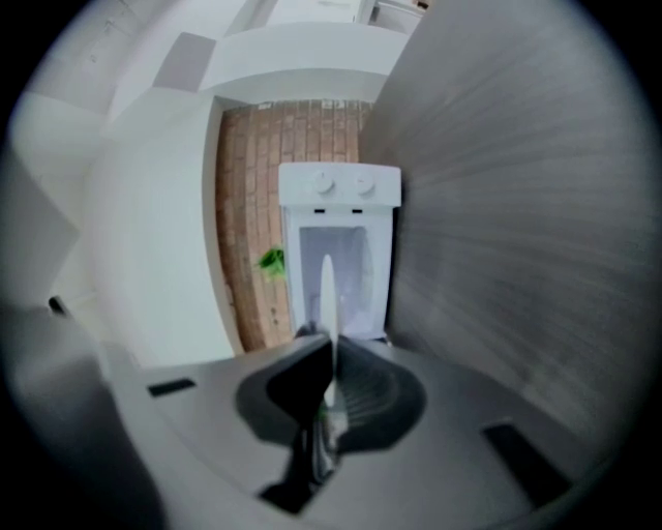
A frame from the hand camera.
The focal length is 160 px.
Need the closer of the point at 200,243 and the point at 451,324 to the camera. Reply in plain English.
The point at 451,324, I think.
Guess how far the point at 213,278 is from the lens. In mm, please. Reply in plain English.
592 millimeters from the camera.
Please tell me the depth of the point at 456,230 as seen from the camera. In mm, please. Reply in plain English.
Its depth is about 177 millimeters.
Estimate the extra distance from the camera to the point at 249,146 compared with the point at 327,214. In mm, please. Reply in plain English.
The point at 249,146 sits 263 millimeters further back.
